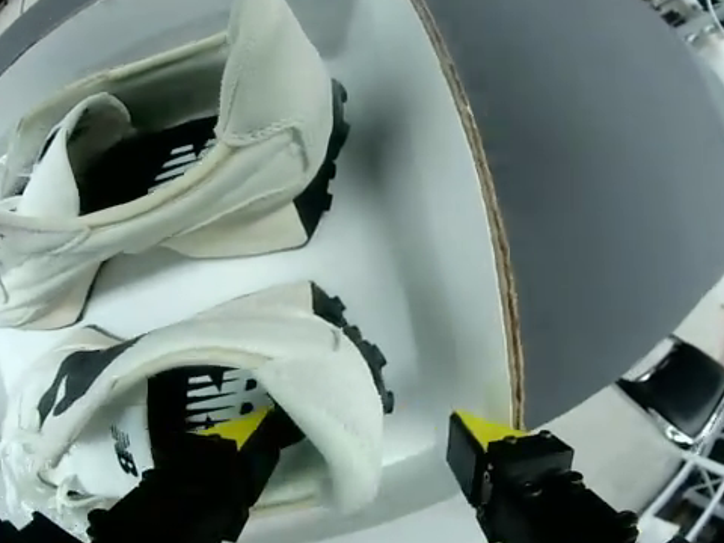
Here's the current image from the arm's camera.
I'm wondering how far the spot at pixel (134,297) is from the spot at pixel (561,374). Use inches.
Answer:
12.4 in
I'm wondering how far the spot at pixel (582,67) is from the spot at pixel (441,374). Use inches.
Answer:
13.9 in
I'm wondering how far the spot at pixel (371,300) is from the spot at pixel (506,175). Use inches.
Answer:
5.2 in
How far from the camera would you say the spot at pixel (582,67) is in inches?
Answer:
9.1 in
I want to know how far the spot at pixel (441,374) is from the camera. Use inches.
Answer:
6.1 in
